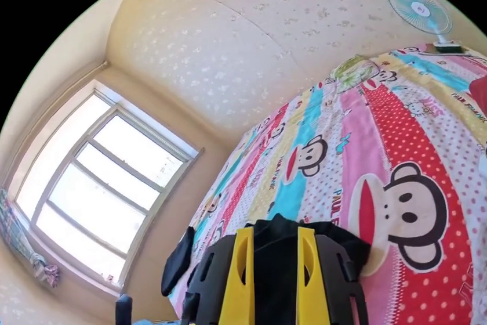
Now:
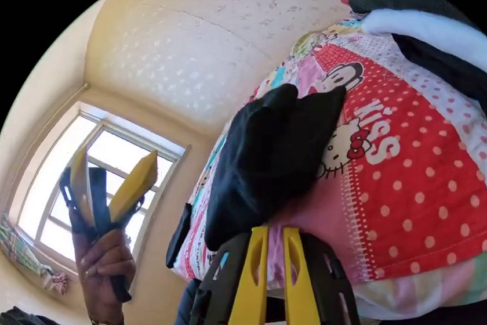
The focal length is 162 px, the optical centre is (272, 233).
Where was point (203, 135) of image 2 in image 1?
[219, 140]
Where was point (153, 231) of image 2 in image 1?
[152, 236]
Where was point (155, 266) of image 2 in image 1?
[150, 276]
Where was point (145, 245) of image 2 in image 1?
[142, 249]
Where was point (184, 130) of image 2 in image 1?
[200, 130]
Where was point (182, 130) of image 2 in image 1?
[198, 131]
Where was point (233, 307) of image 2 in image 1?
on the gripper
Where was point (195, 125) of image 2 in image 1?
[213, 127]
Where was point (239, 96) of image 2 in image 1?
[264, 108]
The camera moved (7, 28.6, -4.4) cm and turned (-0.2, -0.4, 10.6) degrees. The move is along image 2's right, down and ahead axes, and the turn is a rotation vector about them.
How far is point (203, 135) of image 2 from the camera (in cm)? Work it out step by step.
In image 1: (219, 140)
Lens distortion: too large to triangulate
Depth ≈ 196.7 cm
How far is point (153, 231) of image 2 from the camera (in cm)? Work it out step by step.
In image 1: (152, 236)
Lens distortion: too large to triangulate
Depth ≈ 152.7 cm
